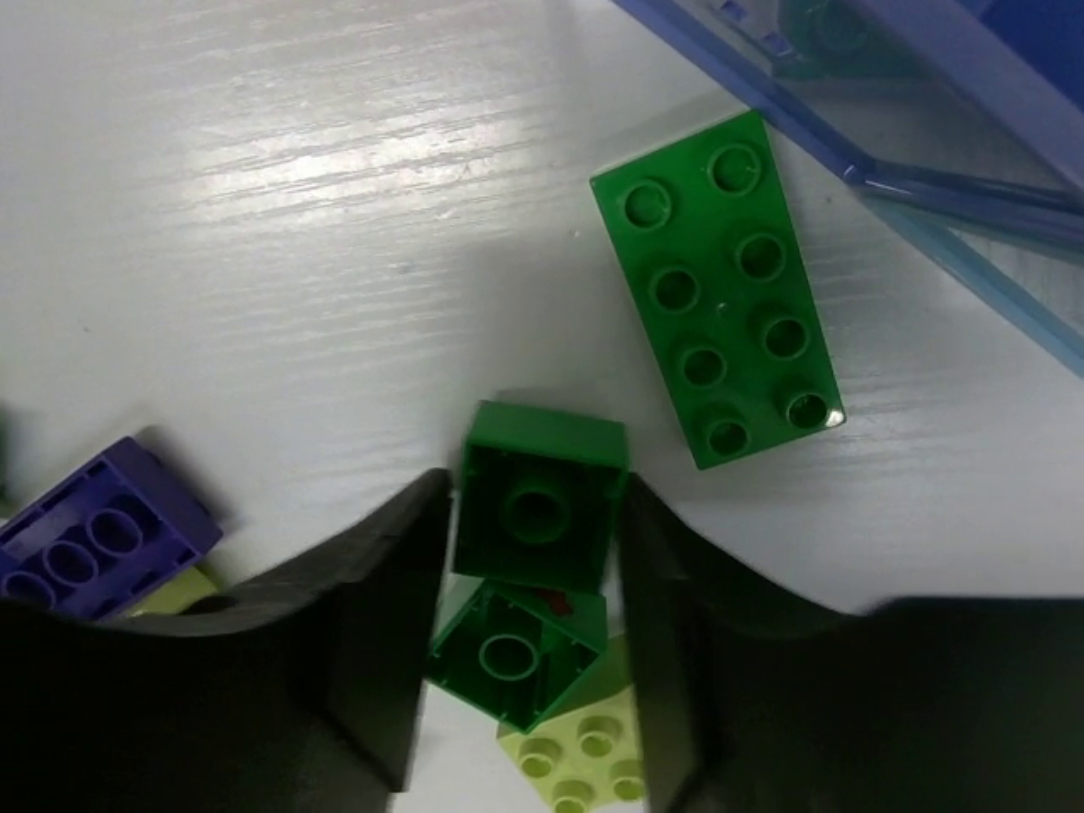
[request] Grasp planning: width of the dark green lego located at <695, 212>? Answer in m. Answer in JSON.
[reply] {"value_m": 0.031}
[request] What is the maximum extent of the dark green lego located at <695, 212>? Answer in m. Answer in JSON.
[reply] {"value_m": 0.062}
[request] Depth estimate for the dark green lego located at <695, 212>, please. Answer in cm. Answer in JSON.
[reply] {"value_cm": 12.1}
